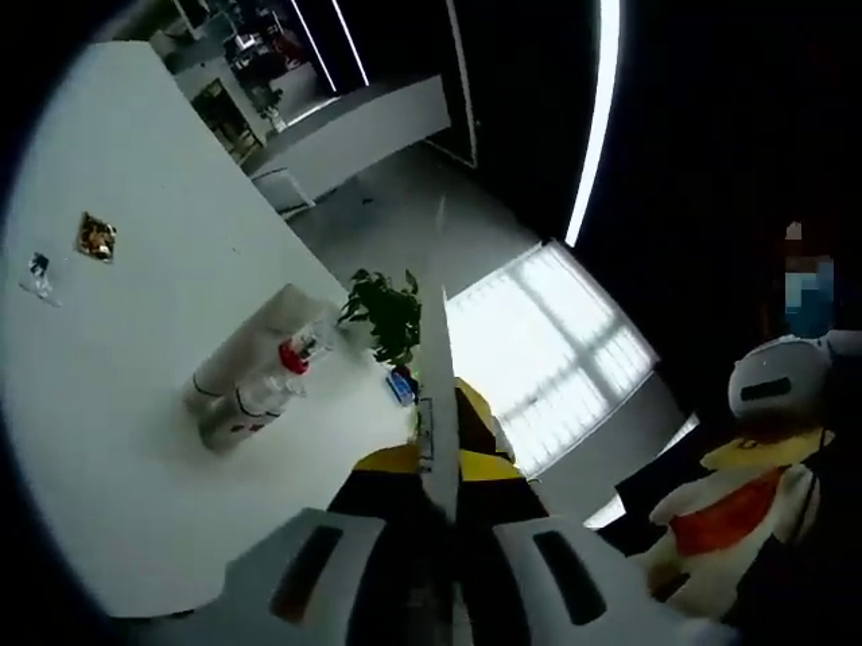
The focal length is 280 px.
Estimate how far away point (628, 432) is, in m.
1.911
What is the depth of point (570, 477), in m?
1.891
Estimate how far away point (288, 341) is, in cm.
26.9
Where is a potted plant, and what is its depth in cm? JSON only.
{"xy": [384, 312], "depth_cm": 97.2}
